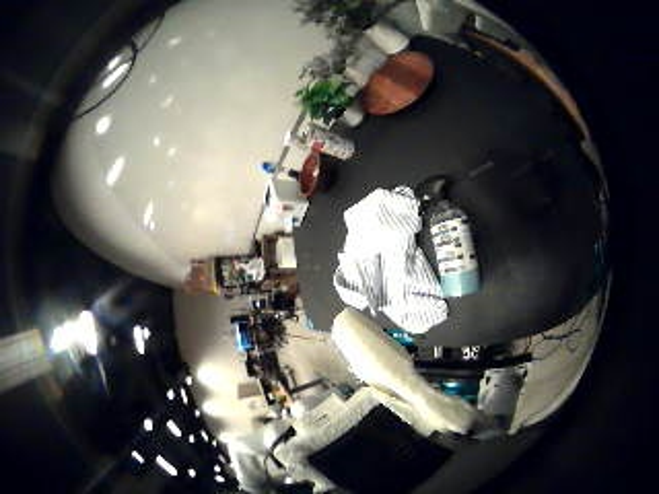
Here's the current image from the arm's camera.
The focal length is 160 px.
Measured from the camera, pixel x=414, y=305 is 29.2 cm away.
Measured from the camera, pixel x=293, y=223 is 83.7 cm away.
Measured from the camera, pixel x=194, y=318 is 419.6 cm away.
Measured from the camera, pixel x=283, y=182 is 83.2 cm away.
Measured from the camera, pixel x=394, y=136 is 36.2 cm away.
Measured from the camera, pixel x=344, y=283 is 45.6 cm away.
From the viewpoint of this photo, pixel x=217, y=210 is 113.0 cm away.
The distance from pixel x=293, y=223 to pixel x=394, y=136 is 63.3 cm.
